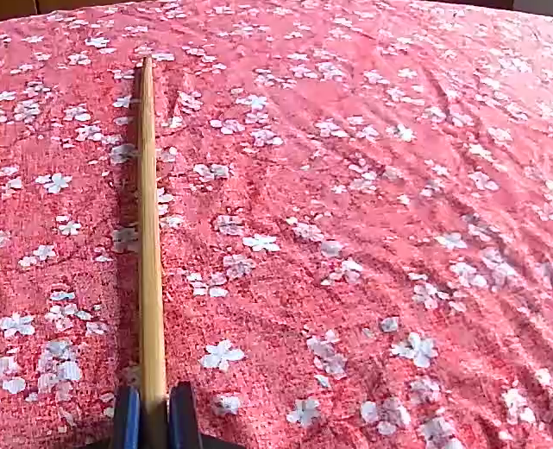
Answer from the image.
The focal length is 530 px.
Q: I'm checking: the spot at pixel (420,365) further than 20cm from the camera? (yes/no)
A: No.
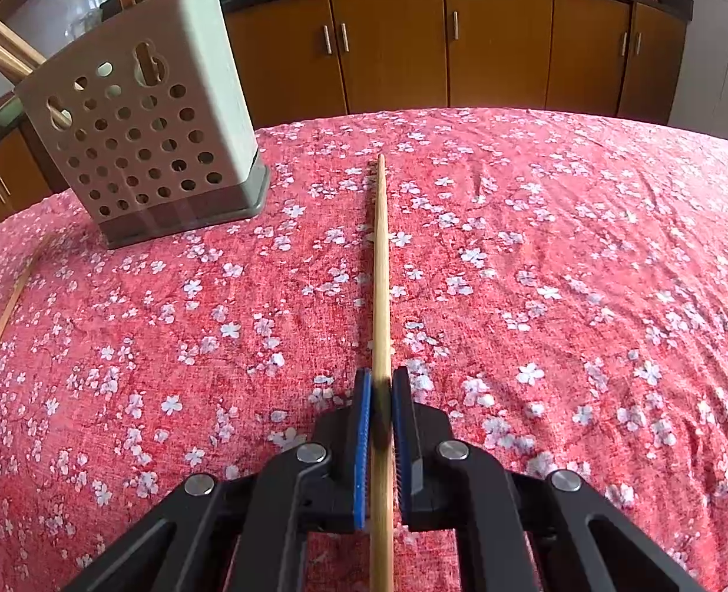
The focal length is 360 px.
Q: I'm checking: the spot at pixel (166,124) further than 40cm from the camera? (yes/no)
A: No.
